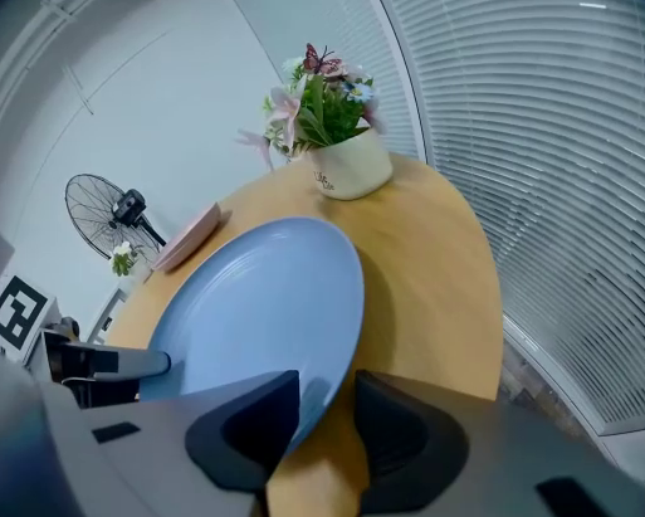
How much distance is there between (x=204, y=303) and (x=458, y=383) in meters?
0.264

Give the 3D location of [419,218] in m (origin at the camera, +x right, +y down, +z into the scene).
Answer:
(0.099, -0.043, 0.183)

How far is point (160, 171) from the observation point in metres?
1.230

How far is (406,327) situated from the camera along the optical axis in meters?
0.114

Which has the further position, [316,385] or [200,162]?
[200,162]

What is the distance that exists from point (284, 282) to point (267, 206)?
27.0 centimetres

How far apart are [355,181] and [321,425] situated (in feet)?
0.845

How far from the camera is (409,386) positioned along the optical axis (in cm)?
6.9

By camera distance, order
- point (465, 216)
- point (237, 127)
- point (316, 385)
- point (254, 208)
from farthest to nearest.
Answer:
1. point (237, 127)
2. point (254, 208)
3. point (465, 216)
4. point (316, 385)

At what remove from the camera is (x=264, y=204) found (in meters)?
0.417

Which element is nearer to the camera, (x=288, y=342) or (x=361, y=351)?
(x=361, y=351)

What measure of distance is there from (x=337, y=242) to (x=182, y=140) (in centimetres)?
173.1

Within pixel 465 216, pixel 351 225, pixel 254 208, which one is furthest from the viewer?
pixel 254 208

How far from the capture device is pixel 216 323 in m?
0.180

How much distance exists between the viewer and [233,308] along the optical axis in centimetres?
18.4

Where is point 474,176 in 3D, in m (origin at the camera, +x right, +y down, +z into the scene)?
(0.431, -0.245, 0.444)

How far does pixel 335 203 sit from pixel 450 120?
46.2cm

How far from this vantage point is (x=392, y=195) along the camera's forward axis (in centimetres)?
23.3

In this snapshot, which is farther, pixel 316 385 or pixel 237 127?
pixel 237 127

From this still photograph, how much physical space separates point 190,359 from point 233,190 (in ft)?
5.310

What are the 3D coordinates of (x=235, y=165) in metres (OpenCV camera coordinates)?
(-0.685, -0.752, 1.390)

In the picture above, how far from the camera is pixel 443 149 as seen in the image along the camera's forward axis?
19.34 inches

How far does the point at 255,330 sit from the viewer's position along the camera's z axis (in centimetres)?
15.3
